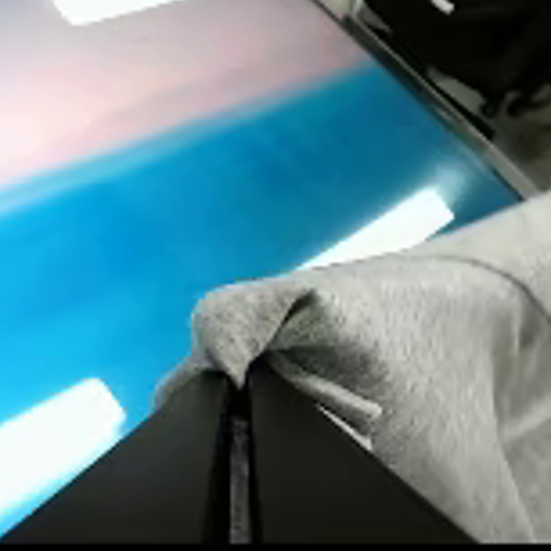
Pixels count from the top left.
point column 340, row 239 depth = 1005 millimeters
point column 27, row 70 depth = 942 millimeters
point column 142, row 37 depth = 1063 millimeters
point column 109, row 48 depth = 1025 millimeters
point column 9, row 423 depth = 701 millimeters
